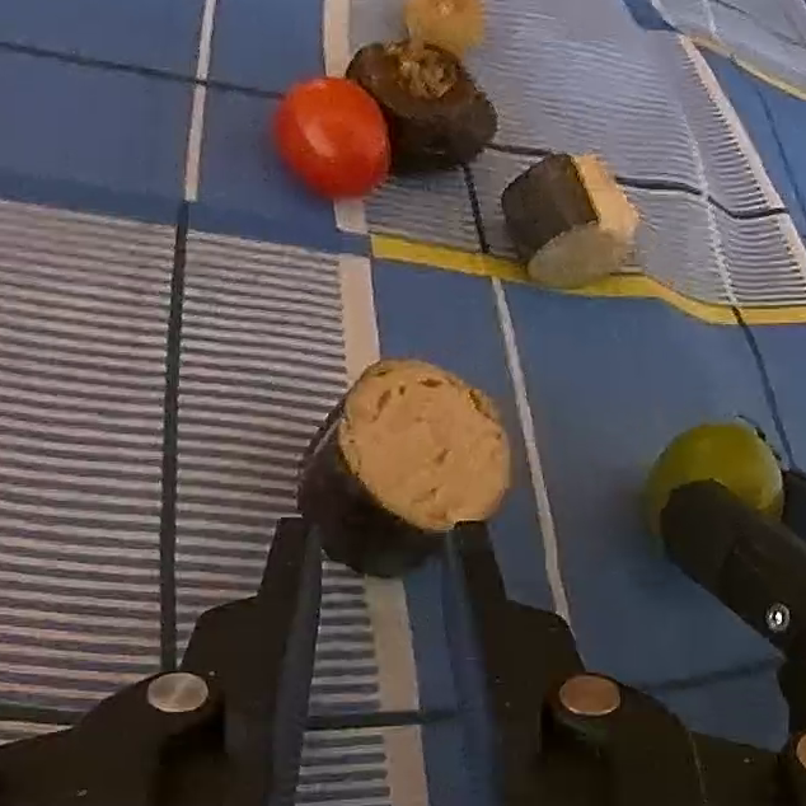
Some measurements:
[request] Hit the pale cut block at (x=567, y=220) from its left side, as seen in the image: would it move toward the picture's middle?
A) yes B) no
[reply] B
[request] Starting from the centre of the picture, which direction leads toward the pale cut block at (x=567, y=220), left or right?
A) right B) left
[reply] A
